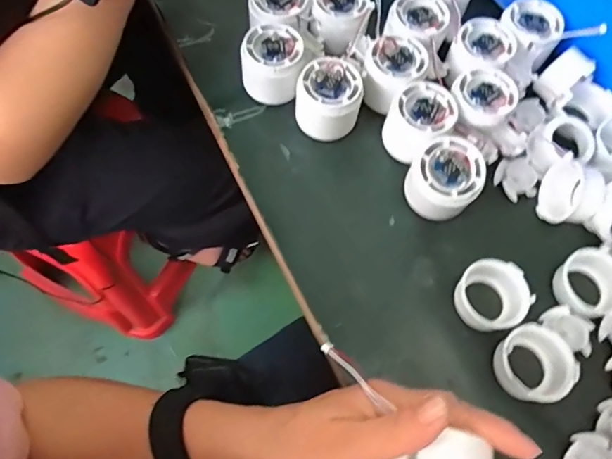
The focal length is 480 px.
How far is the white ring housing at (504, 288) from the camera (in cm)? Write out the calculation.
Edge pixels: (453, 294), (534, 295)
True size: about 6.6 cm
Size in pixels = sqrt((534 - 453)^2 + (295 - 294)^2) = 81 px
Distance = focal length * true size / size in pixels = 480 * 6.6 / 81 = 39.1 cm
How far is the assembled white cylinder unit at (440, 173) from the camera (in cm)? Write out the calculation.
Edge pixels: (444, 135), (443, 221)
True size: about 7.3 cm
Size in pixels = sqrt((444 - 443)^2 + (221 - 135)^2) = 86 px
Distance = focal length * true size / size in pixels = 480 * 7.3 / 86 = 40.7 cm
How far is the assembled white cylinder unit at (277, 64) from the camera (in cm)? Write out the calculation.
Edge pixels: (273, 23), (273, 105)
True size: about 7.8 cm
Size in pixels = 105 - 23 = 82 px
Distance = focal length * true size / size in pixels = 480 * 7.8 / 82 = 45.7 cm
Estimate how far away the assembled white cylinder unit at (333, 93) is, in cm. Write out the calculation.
Edge pixels: (328, 56), (328, 141)
True size: about 7.9 cm
Size in pixels = 141 - 56 = 85 px
Distance = focal length * true size / size in pixels = 480 * 7.9 / 85 = 44.6 cm
